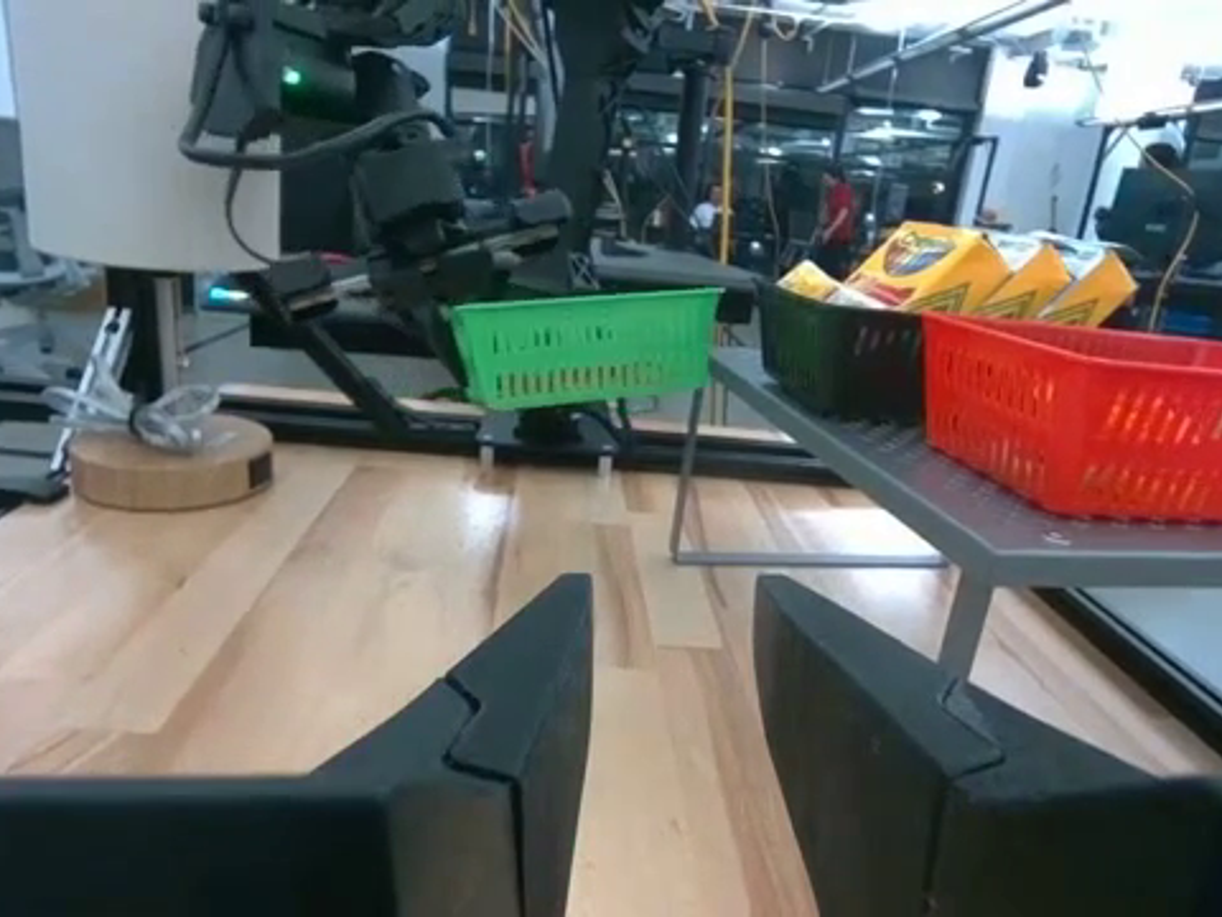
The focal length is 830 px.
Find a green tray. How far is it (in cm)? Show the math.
Location: (584, 347)
Edges: (464, 358), (710, 341)
Size in the image = √((710 - 464)² + (358 - 341)²) = 247 px
Actual size ≈ 14.5 cm
Depth = focal length × actual size / size in the image = 830 × 14.5 / 247 = 48.7 cm
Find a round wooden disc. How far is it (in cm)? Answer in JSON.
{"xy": [133, 475], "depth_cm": 56.9}
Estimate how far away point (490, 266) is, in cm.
49.2
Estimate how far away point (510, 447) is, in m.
0.748
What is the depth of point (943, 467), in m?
0.333
